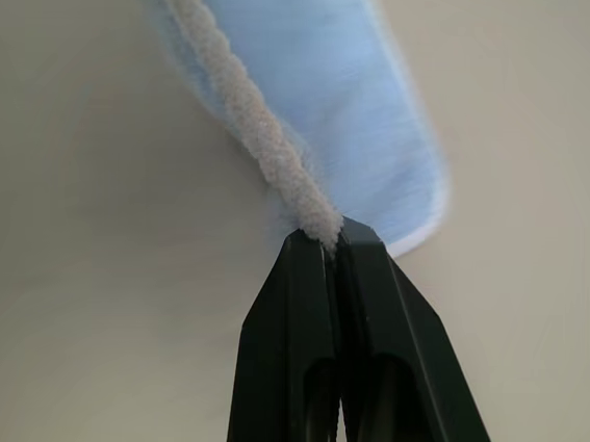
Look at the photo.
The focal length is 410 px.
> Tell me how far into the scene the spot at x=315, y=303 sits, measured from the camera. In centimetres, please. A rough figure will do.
That's 7 cm.
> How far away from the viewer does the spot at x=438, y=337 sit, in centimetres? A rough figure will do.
It's about 6 cm away.
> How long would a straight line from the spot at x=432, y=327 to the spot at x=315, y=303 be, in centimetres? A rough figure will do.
My estimate is 2 cm.
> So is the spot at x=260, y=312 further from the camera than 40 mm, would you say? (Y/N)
Y
